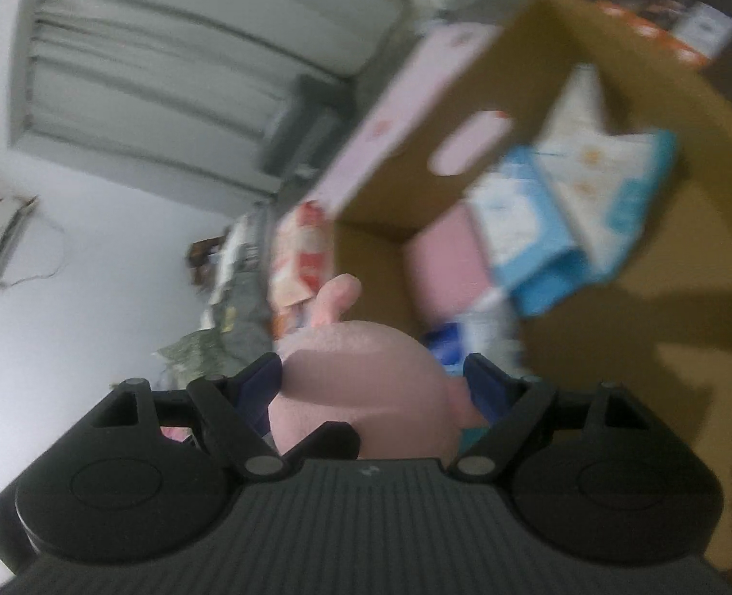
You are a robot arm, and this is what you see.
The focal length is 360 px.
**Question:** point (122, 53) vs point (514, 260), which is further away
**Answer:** point (122, 53)

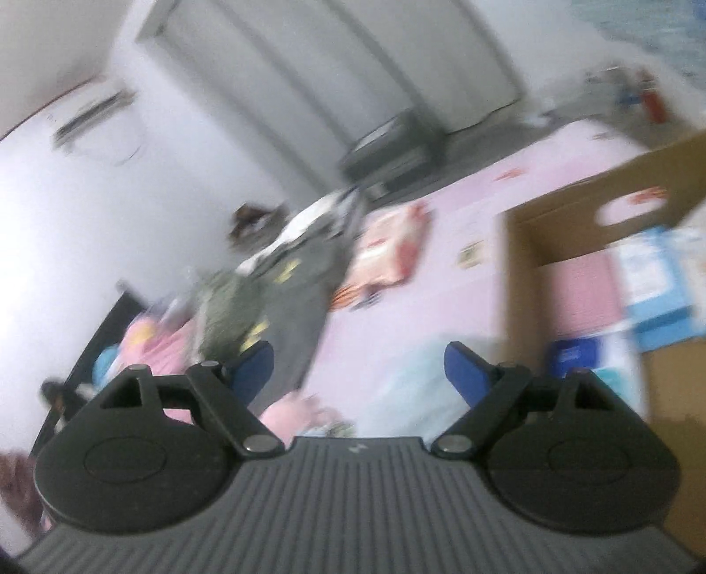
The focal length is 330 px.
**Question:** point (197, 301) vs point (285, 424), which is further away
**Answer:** point (197, 301)

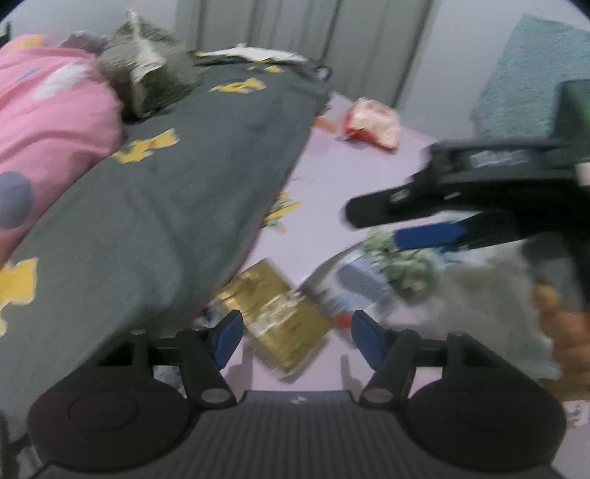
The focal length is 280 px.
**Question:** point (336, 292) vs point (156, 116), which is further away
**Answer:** point (156, 116)

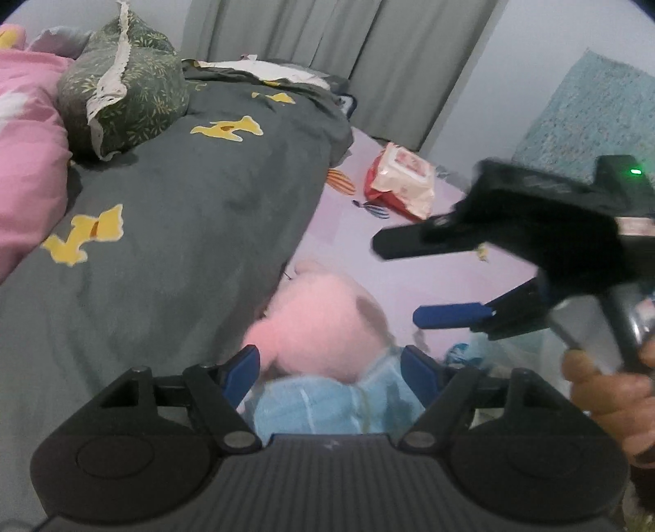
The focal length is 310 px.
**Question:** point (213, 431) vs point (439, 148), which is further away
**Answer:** point (439, 148)

